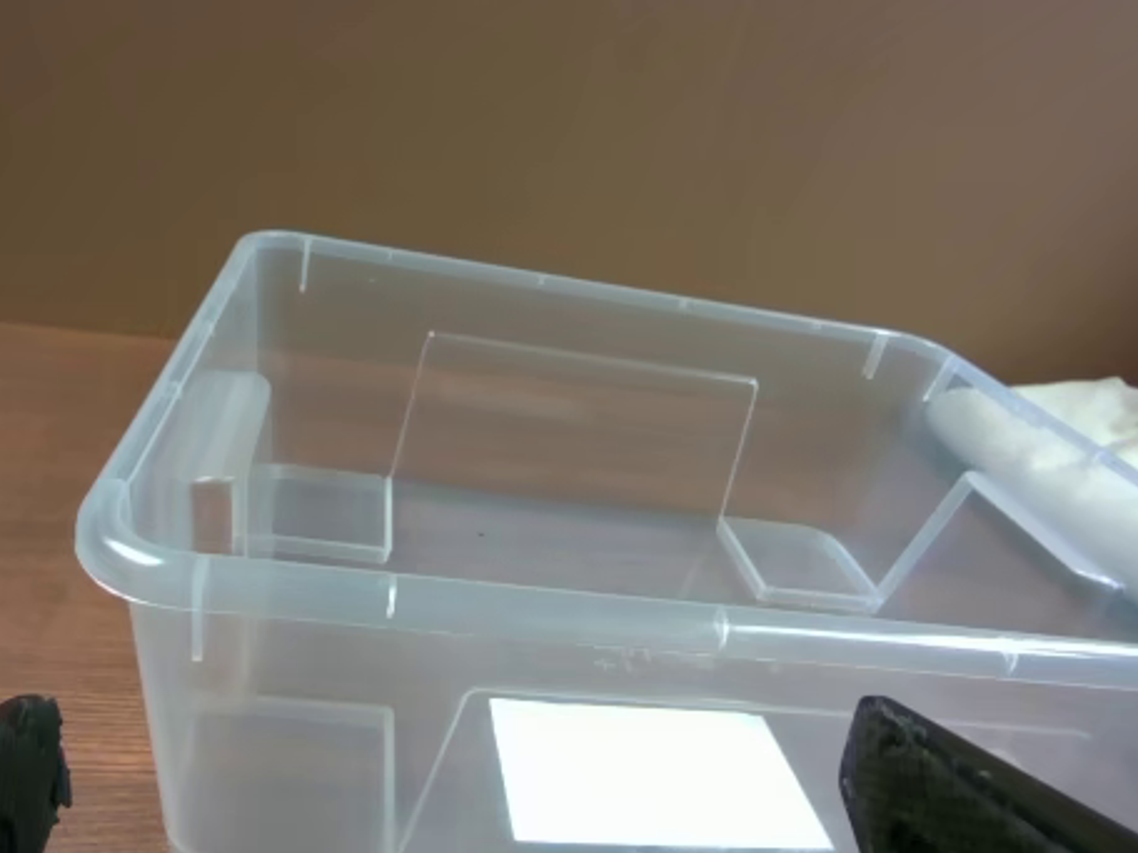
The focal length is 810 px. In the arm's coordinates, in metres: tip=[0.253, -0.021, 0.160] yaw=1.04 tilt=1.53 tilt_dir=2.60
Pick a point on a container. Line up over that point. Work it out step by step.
Container: at (532, 527)
Going straight down, the gripper lands: below the picture
Error right in the picture ≈ 0.072 m
Error up in the picture ≈ 0.308 m
Picture right, in the arm's axes = (cos(yaw), sin(yaw)) = (cos(1.04), sin(1.04)) = (0.506, 0.862)
Picture up, in the arm's axes = (-sin(yaw), cos(yaw)) = (-0.862, 0.506)
Move = error right × picture right + error up × picture up = 0.072 × (0.506, 0.862) + 0.308 × (-0.862, 0.506) = (-0.229, 0.218) m
New position = tip + move = (0.253, -0.021) + (-0.229, 0.218) = (0.024, 0.197) m
Length of the move = √((-0.229)² + 0.218²) = 0.316 m
Lined up already (within 0.02 m)? 0.316 ≥ 0.02, so no
